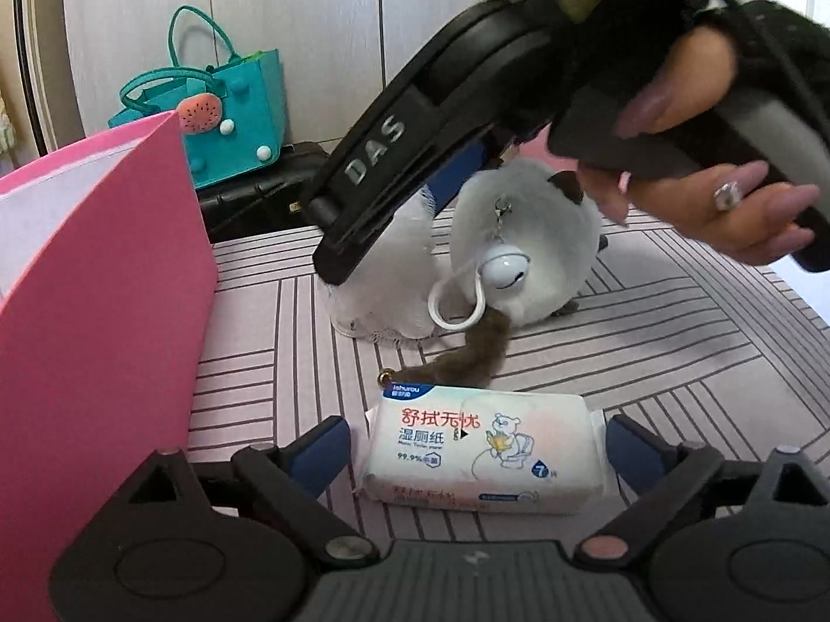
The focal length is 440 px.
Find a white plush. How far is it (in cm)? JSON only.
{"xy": [557, 231], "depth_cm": 18.6}
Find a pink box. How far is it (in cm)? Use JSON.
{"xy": [109, 273], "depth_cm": 10.9}
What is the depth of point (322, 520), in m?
0.069
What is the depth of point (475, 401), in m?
0.156
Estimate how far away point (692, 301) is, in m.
0.247
